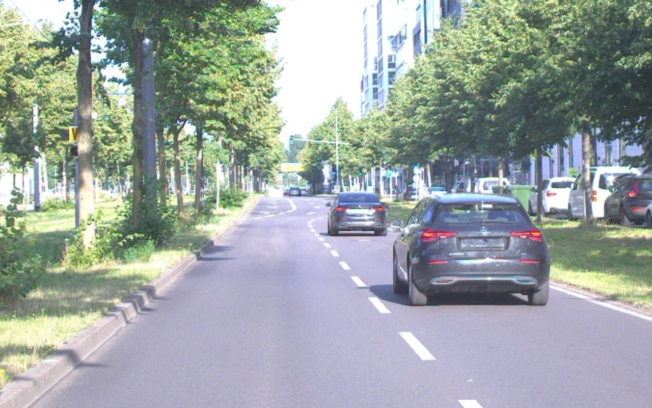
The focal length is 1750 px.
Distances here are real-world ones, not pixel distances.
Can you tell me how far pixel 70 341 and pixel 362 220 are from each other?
4005cm

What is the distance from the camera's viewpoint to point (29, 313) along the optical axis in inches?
720

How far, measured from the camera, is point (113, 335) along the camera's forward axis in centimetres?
1684

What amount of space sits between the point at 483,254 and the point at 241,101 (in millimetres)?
39283

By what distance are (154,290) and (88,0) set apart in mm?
8207

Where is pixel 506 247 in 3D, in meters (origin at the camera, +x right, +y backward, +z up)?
(2.16, -20.99, -0.52)

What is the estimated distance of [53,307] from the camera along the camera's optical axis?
1882 cm

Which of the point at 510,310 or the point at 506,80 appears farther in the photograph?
the point at 506,80

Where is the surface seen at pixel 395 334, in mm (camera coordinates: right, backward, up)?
(713, -18039, -1336)

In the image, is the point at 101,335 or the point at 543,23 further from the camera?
the point at 543,23

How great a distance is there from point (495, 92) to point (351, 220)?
672 cm

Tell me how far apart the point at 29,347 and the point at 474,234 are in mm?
7999

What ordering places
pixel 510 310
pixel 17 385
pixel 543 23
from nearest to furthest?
pixel 17 385, pixel 510 310, pixel 543 23

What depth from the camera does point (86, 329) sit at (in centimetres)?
1630

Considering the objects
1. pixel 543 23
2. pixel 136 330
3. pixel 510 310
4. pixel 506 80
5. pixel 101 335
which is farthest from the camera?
pixel 506 80

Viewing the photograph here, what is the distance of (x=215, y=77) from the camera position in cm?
4851

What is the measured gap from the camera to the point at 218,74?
48356 mm

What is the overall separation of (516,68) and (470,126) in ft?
43.0

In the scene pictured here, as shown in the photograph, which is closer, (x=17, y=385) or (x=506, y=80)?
(x=17, y=385)

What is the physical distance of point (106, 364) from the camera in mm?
14958

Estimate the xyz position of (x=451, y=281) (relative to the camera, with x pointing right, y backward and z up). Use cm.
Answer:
(152, -2122, -93)

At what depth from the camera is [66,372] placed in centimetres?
1320

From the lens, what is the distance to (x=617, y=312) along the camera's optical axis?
69.4ft
